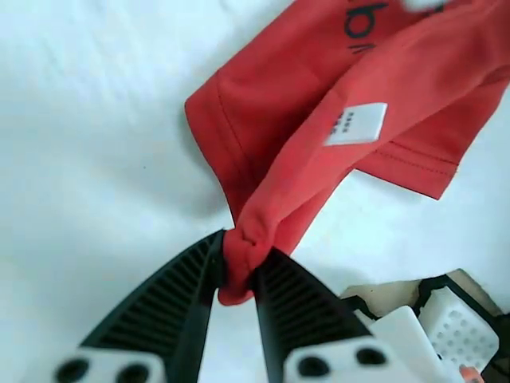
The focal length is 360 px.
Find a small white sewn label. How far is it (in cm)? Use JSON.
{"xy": [358, 125], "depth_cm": 13.4}
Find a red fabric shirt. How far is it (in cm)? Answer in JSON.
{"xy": [263, 116], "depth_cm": 14.7}
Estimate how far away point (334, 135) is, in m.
0.132
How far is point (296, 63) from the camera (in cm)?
14.4
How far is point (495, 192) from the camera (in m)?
0.194
